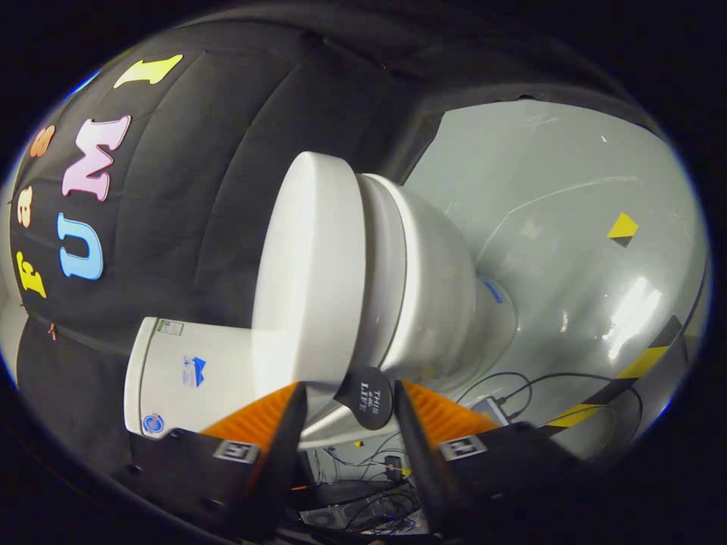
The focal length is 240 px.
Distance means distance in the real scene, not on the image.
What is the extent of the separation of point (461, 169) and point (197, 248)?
96.5cm

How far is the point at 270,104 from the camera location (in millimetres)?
577

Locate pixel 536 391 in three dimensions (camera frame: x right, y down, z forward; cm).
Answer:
(30.0, 23.0, 28.3)

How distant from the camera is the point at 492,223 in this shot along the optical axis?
0.536 m

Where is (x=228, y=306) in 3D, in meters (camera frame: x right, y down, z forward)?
(-0.582, 0.166, 0.930)

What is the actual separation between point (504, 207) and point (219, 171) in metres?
0.856

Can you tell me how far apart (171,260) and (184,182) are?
1.100ft

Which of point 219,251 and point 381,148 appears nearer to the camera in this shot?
point 219,251

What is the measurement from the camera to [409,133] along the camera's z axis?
2.944 feet

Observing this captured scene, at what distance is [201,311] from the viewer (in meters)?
0.871

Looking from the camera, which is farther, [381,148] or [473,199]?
[381,148]

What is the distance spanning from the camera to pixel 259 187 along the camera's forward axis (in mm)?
746

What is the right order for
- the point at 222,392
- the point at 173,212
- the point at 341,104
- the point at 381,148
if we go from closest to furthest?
the point at 222,392, the point at 173,212, the point at 341,104, the point at 381,148

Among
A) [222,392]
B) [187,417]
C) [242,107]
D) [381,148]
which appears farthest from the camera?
[381,148]

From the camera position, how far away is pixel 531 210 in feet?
1.414

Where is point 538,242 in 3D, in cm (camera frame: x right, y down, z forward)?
(36.6, -7.2, 40.6)

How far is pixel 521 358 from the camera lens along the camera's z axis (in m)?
0.364

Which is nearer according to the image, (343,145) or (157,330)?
(157,330)

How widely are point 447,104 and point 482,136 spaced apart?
0.292 m

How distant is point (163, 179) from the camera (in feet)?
1.760

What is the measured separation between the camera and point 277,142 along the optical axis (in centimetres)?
68.1

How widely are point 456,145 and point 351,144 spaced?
39.6 centimetres

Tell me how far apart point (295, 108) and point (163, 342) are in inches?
35.39
